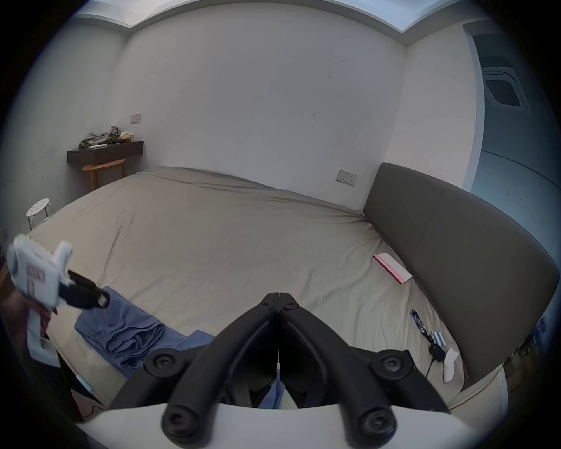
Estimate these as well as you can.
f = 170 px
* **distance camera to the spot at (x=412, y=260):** 687 millimeters
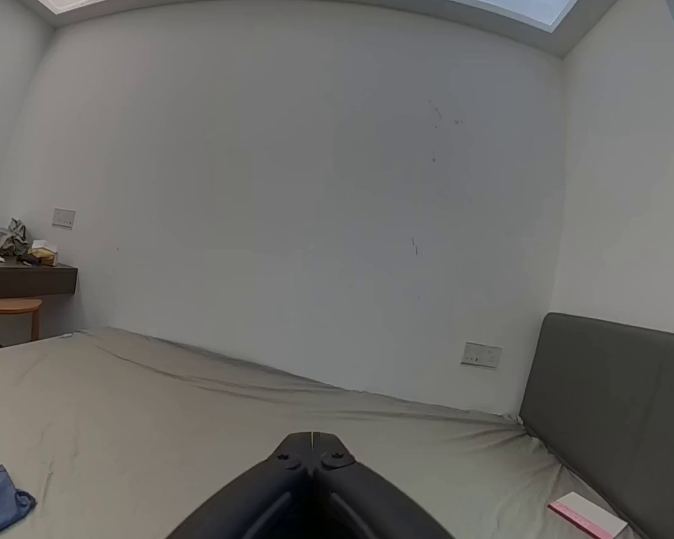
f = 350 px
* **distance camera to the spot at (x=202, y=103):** 1498 millimeters
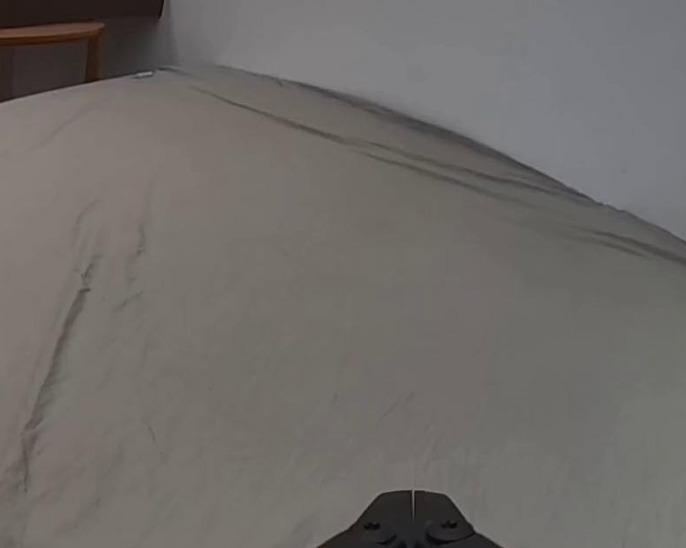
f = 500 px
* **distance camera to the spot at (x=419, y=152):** 1058 millimeters
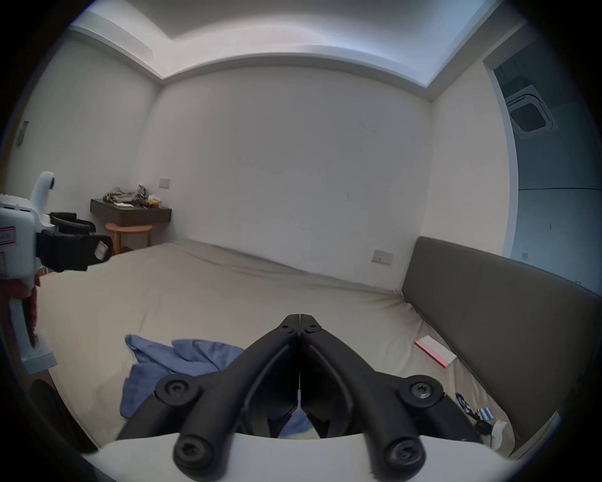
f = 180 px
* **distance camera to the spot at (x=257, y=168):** 1348 millimeters
